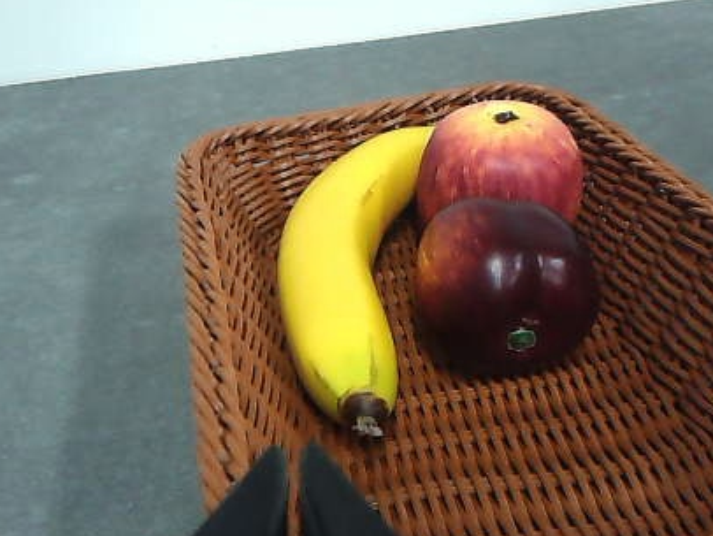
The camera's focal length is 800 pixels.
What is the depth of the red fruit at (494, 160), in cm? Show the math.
True size ≈ 6.4 cm
Endpoints: (422, 160), (582, 160)
Apparent size = 582 - 422 = 160 px
Distance = focal length × true size / apparent size = 800 × 6.4 / 160 = 32.0 cm
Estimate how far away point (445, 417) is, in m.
0.286
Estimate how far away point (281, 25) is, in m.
0.686
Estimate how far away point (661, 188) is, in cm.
30.6
